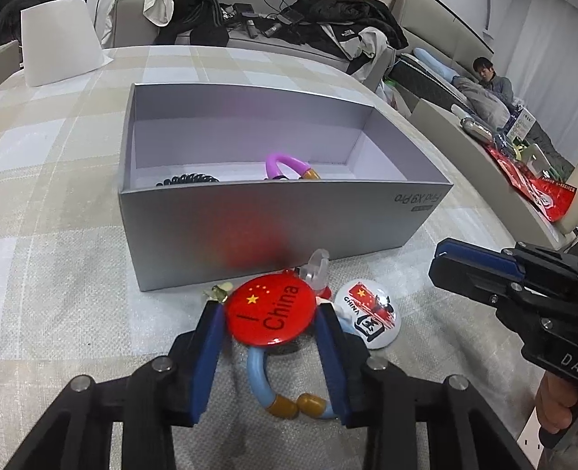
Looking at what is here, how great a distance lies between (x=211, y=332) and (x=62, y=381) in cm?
7.4

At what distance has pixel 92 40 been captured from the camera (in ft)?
0.82

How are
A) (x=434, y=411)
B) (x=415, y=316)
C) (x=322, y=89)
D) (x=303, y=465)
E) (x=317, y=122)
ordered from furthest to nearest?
(x=322, y=89) → (x=317, y=122) → (x=415, y=316) → (x=303, y=465) → (x=434, y=411)

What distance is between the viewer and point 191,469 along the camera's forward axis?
0.08 metres

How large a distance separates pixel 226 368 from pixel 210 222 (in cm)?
6.3

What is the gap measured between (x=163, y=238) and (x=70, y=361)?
0.235 ft

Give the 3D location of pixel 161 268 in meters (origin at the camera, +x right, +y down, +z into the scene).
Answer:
(-0.054, 0.014, 0.111)

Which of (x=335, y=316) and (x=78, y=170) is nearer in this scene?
(x=335, y=316)

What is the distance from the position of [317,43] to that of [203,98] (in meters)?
1.34

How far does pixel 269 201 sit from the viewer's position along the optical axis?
105mm

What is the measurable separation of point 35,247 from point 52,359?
0.221ft

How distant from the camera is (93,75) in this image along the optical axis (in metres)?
0.26

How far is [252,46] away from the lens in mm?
962

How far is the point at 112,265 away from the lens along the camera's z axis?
0.12m

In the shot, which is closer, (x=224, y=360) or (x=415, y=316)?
(x=224, y=360)

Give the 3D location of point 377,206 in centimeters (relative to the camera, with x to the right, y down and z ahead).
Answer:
(4.5, -1.5, 13.8)

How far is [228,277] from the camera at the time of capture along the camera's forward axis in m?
0.14

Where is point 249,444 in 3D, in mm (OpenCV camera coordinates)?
(-14, 85, 90)

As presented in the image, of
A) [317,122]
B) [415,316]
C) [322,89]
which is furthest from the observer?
[322,89]

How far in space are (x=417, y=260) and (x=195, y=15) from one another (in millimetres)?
1230

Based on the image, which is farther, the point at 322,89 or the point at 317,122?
the point at 322,89

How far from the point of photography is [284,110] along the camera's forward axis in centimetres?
18.2

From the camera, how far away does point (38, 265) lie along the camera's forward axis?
103 mm
